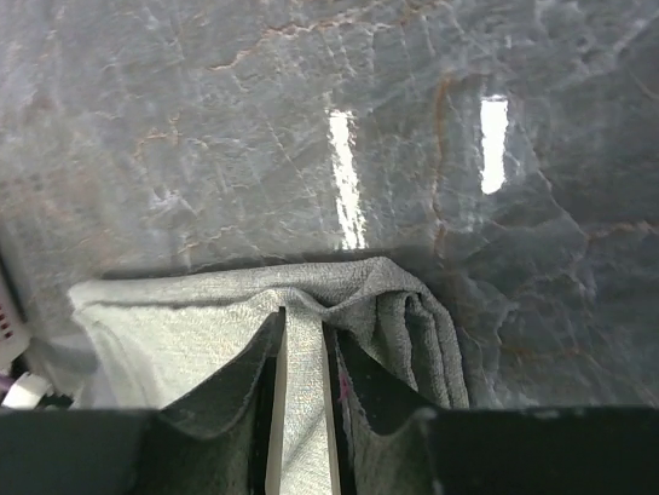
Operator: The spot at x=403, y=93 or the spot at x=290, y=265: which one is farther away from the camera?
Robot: The spot at x=290, y=265
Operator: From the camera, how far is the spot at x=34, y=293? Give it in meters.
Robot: About 0.416 m
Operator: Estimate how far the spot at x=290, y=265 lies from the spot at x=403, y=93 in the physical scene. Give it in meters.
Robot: About 0.069 m
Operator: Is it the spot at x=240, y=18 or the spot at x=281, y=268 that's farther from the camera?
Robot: The spot at x=281, y=268
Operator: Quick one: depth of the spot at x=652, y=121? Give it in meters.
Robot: About 0.082 m
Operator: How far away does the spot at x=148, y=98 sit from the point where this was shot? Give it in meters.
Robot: About 0.179 m
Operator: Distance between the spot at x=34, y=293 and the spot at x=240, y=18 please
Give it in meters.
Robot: About 0.387 m
